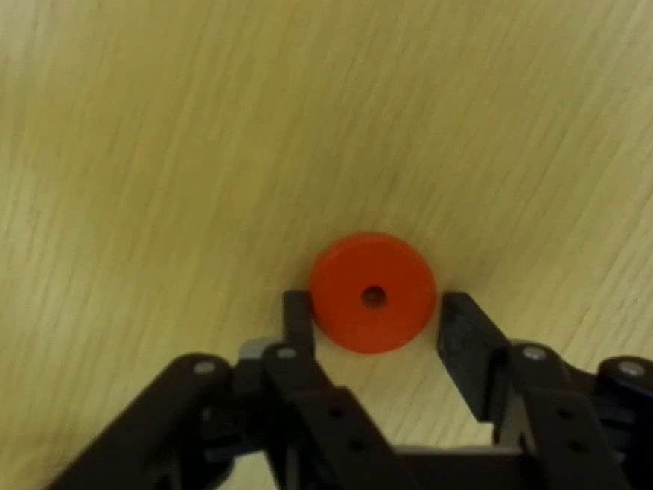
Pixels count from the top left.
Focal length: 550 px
1. What distance separates the spot at (x=122, y=118) from the camera? (Unit: inches)
6.0 in
2. Is distance camera to the spot at (x=225, y=158) smaller than 3 in? Yes or no?
no
3. camera to the tile at (x=372, y=270) distance pls
(Unit: inches)
6.4 in
4. Can you measure the tile at (x=372, y=270) to the spot at (x=496, y=296)? (Unit: inches)
1.6 in
5. What is the true 3D distance from the spot at (x=420, y=282) to the spot at (x=642, y=200)? (Unit: inches)
2.7 in
6. Where along the depth axis is the spot at (x=420, y=282), counting from the camera? (Unit: inches)
6.5 in
7. I'd like the distance from the camera to the spot at (x=642, y=200). (Unit: inches)
6.7 in
8. How far does the camera sit from the spot at (x=473, y=373)? (Unit: inches)
5.7 in
